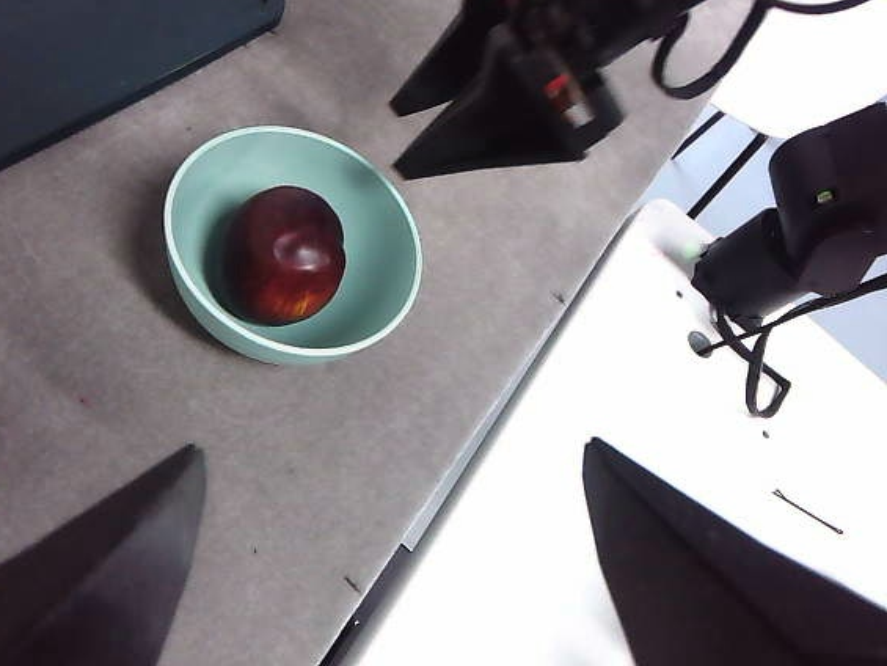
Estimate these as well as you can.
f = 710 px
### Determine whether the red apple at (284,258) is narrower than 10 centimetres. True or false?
true

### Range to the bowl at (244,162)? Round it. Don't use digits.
thirty-six centimetres

